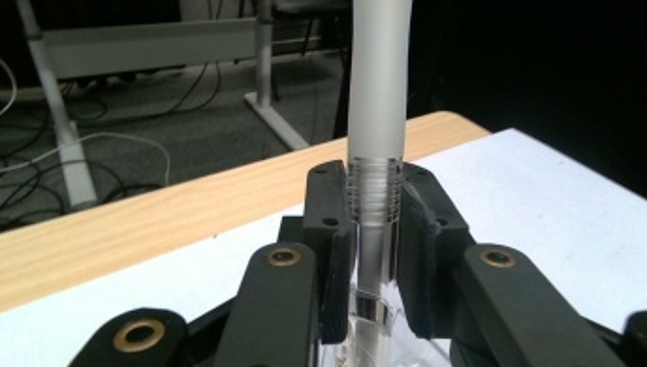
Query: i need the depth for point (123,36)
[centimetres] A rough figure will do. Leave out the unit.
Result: 139
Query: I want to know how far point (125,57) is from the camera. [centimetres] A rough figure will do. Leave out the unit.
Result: 143
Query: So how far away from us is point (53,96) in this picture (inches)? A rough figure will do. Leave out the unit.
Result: 53
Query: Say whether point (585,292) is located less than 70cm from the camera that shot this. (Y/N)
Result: Y
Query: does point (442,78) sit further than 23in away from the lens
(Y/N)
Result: Y
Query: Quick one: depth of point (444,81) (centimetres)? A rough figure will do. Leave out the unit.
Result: 127
